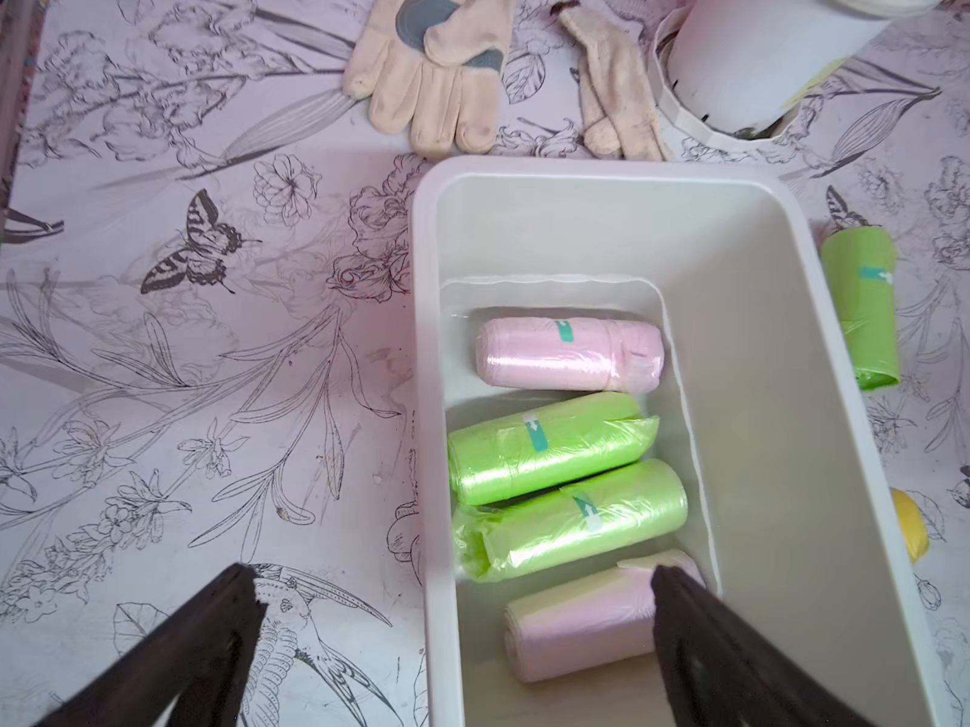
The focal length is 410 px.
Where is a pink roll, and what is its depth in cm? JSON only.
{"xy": [569, 354], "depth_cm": 28.8}
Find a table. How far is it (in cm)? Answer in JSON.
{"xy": [209, 379], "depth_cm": 29.7}
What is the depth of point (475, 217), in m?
0.230
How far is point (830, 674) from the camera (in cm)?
20.1
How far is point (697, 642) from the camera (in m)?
0.082
